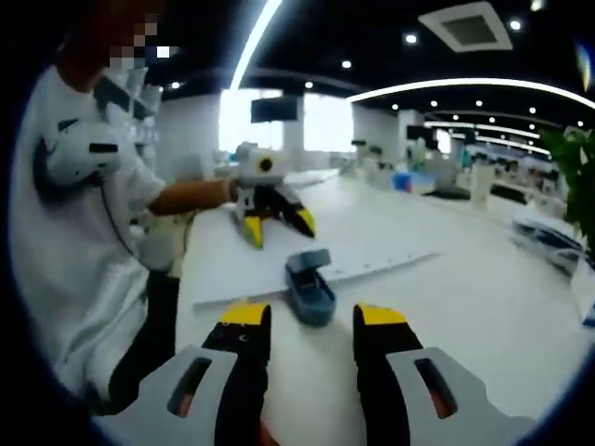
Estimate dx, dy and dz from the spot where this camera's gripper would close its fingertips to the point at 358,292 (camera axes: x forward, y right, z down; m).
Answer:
(0.041, 0.034, 0.014)

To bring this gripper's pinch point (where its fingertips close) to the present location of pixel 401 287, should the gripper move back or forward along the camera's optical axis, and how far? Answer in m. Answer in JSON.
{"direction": "forward", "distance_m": 0.042}

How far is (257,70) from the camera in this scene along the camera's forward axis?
313.9cm

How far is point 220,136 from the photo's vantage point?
387.1 centimetres

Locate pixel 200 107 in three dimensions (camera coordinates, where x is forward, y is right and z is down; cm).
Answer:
(349.0, -246.3, -247.8)

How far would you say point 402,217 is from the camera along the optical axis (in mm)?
367

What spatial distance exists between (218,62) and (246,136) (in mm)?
1880

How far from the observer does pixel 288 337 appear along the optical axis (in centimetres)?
12.1

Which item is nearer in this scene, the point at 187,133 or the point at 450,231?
the point at 450,231

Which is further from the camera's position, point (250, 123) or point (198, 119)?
point (198, 119)

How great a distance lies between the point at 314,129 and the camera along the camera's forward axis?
4.713 metres

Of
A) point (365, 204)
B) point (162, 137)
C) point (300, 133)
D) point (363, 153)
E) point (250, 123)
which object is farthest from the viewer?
point (300, 133)

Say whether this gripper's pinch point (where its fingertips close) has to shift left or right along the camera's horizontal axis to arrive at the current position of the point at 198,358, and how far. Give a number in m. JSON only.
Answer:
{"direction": "left", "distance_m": 0.051}

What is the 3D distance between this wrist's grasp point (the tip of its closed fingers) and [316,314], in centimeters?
1.5

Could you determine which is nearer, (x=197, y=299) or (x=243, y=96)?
(x=197, y=299)

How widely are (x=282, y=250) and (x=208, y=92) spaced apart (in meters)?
4.885

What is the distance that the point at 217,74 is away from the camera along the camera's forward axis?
2.921 m

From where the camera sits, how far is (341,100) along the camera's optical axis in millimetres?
4783

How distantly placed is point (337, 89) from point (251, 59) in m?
2.514

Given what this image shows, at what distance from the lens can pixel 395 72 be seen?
314.2 cm

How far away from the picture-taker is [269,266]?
21.3cm

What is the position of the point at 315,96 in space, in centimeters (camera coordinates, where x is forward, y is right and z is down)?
(448.9, 17.4, -314.6)

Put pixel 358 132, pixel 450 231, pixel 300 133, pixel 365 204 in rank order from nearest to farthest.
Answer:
1. pixel 450 231
2. pixel 365 204
3. pixel 300 133
4. pixel 358 132

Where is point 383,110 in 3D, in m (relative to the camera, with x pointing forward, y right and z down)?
(5.291, 2.354, -3.365)

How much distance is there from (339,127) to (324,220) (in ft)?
17.281

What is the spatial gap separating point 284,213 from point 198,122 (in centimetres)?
456.6

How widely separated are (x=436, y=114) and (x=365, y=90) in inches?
94.31
